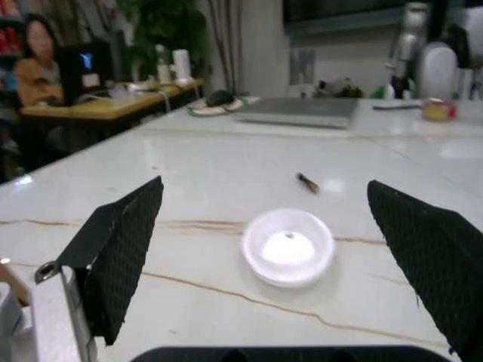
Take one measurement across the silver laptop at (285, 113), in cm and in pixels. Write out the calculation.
True size ≈ 30.4 cm
Edge pixels: (233, 113), (352, 113)
Apparent size = 352 − 233 = 119 px
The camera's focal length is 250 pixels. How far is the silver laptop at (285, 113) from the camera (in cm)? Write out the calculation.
Distance = focal length × true size ÷ apparent size = 250 × 30.4 ÷ 119 = 63.9 cm
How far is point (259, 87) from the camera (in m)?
2.578
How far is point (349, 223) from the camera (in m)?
0.295
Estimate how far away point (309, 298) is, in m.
0.222
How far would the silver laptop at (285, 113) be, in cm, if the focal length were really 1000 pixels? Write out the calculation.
Distance = focal length × true size ÷ apparent size = 1000 × 30.4 ÷ 119 = 255.5 cm
